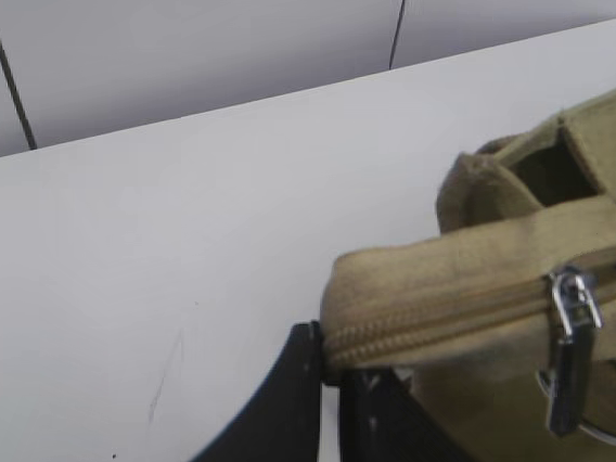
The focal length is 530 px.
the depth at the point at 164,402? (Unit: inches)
I'd estimate 10.9 in.

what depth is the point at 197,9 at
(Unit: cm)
About 43.3 cm.

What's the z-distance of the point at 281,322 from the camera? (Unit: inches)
Roughly 12.3 in.

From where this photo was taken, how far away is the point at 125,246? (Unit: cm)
34.4 cm from the camera.

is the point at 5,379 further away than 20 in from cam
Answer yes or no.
No.

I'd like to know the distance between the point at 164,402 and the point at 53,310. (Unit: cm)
8.9 cm or so.

